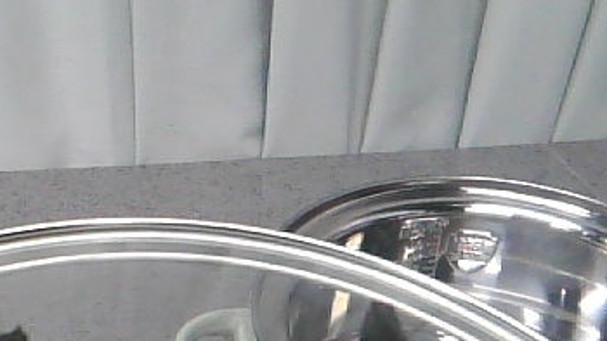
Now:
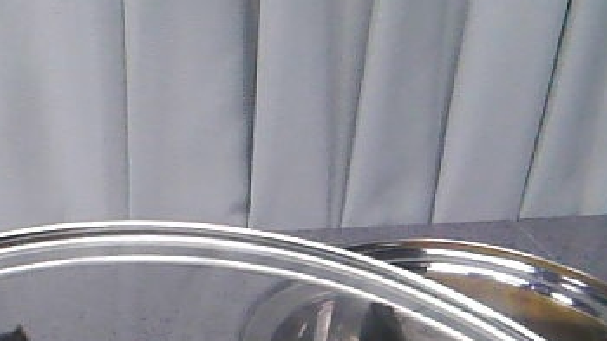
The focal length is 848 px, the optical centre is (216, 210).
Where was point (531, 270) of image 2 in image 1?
[583, 214]
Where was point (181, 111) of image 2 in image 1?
[191, 28]
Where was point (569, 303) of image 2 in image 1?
out of view
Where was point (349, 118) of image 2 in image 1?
[373, 35]
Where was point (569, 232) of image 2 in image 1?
[605, 157]
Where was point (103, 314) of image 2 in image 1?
hidden
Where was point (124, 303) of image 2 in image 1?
hidden
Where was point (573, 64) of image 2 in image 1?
out of view
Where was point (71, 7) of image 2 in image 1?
out of view
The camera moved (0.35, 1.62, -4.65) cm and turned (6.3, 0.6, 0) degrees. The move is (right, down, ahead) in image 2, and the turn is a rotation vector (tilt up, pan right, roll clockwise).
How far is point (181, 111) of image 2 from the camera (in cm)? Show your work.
Match in image 1: (191, 28)
Lens distortion: small
Corrected for the turn = (191, 28) rotated by (-6.3, -0.6, 0) degrees = (183, 124)
Disparity in y = 124 - 111 = 13 px
Pixels from centre = 124 - 210 = -86 px
Depth = (focal length * move down - pixels from centre * move ahead) / disparity = (848 * 1.62 - (-86) * (-4.65)) / 13 = (1373.76 - 399.9) / 13 = 973.86 / 13 = 74.9 cm
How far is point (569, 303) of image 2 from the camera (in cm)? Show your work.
Match in image 1: out of view, so can't triangulate
Estimated depth: about 48.3 cm
